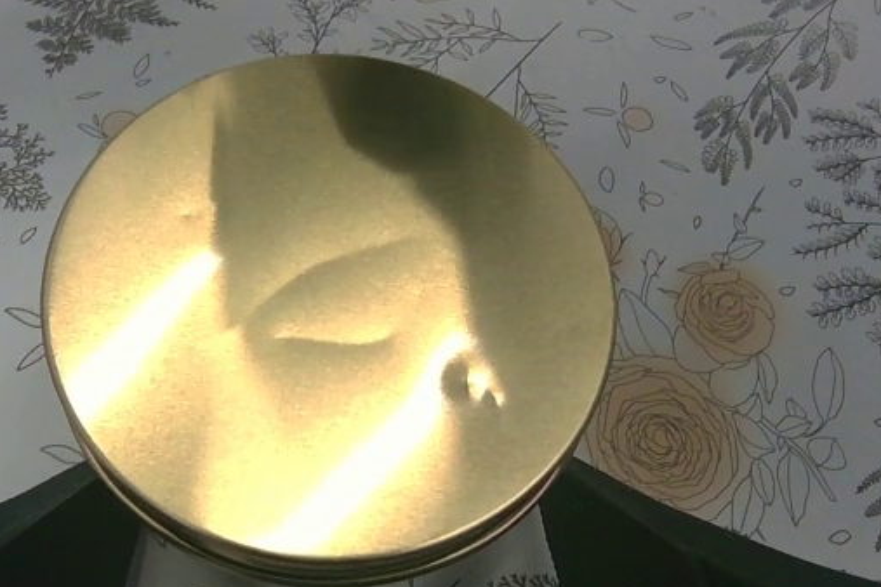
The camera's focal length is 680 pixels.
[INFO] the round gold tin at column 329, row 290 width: 78 millimetres
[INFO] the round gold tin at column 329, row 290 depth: 93 millimetres
